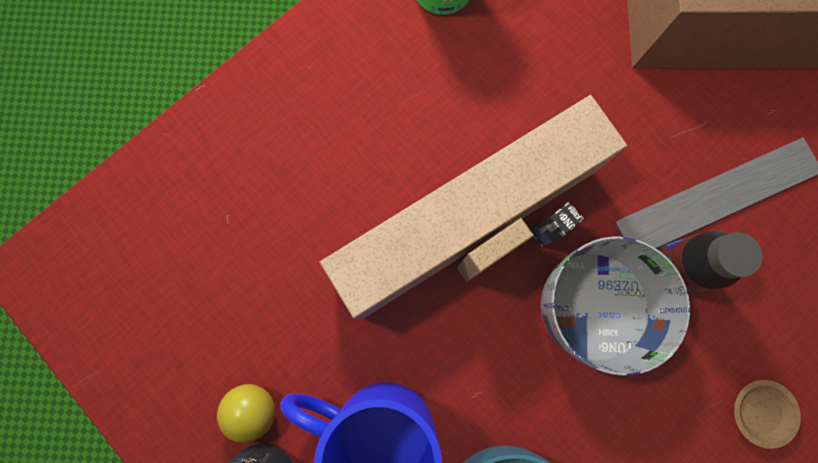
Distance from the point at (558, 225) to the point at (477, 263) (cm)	7.5
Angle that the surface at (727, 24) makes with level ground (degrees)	90
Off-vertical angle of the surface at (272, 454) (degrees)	0
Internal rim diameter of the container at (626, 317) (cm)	9.7
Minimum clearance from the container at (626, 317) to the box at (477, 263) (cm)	3.3
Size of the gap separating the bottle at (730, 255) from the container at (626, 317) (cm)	0.7
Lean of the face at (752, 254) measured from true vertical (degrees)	90
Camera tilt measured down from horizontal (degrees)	81
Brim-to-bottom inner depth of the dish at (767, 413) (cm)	0.7
